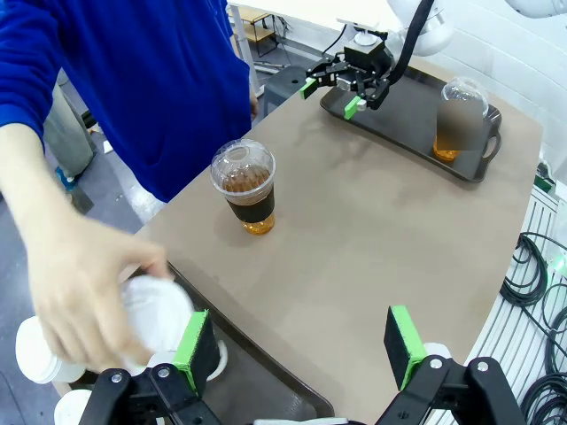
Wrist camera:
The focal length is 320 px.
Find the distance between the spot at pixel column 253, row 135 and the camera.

Roughly 67.4 cm from the viewpoint.

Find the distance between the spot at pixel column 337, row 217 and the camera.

Roughly 55.6 cm from the viewpoint.

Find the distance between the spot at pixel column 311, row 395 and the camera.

Roughly 39.3 cm from the viewpoint.

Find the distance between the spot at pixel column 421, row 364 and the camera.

Roughly 9.4 cm from the viewpoint.

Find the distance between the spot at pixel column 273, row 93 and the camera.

Roughly 154.1 cm from the viewpoint.

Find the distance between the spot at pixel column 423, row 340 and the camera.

Roughly 43.6 cm from the viewpoint.

